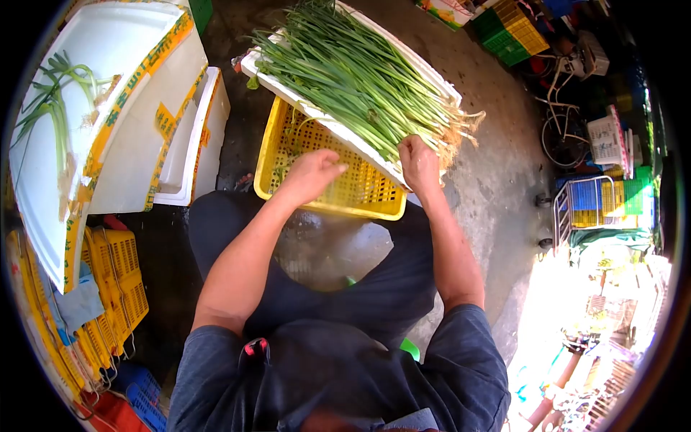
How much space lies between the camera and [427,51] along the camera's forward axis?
1125 millimetres

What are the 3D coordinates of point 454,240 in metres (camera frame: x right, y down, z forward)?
(0.216, 0.061, 0.375)

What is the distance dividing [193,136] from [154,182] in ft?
0.57

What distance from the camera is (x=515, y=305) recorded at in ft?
4.72

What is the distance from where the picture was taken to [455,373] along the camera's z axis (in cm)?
18.0

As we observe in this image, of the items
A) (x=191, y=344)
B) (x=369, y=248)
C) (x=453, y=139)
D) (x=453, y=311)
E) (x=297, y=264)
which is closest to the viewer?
(x=191, y=344)

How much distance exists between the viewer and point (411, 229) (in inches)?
24.88

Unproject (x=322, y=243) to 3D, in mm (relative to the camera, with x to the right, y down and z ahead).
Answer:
(-75, 147, 922)

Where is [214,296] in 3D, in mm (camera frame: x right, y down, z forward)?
(-191, 134, 275)

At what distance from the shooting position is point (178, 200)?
49.2cm

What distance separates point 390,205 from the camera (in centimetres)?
66.6

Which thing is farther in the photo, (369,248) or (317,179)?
(369,248)

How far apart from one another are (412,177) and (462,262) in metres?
0.19

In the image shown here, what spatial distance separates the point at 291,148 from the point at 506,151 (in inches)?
65.67

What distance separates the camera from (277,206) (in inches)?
13.29

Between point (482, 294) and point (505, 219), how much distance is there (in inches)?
56.86

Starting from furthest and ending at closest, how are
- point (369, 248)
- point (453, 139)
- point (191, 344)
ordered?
point (369, 248)
point (453, 139)
point (191, 344)

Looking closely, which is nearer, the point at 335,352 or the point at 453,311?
the point at 335,352

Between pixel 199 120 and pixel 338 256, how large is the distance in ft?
2.45

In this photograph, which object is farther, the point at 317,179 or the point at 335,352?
the point at 317,179

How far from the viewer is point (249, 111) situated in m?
0.82

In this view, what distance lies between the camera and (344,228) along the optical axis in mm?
961

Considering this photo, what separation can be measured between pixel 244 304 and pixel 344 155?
2.522 feet
